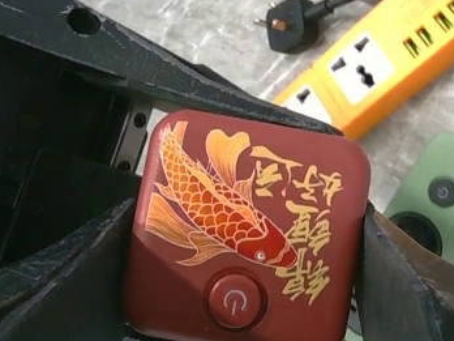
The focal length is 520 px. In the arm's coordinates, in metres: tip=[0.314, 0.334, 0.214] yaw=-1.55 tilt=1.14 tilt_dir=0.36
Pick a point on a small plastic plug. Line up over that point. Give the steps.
Small plastic plug: pixel (294, 20)
Spot straight below the gripper: (243, 214)
Error right in the image ≈ -0.087 m, after correcting for the viewing angle (in raw pixels, the point is right of the landing spot)
Error up in the image ≈ 0.139 m
Image right, in the arm's axes = (cos(yaw), sin(yaw)) = (cos(-1.55), sin(-1.55)) = (0.021, -1.000)
Image up, in the arm's axes = (-sin(yaw), cos(yaw)) = (1.000, 0.021)
Move = error right × image right + error up × image up = -0.087 × (0.021, -1.000) + 0.139 × (1.000, 0.021) = (0.137, 0.090) m
New position = tip + move = (0.314, 0.334) + (0.137, 0.090) = (0.451, 0.424) m
Distance to move = √(0.137² + 0.090²) = 0.164 m
Lined up before moving (within 0.02 m)? 0.164 ≥ 0.02, so no
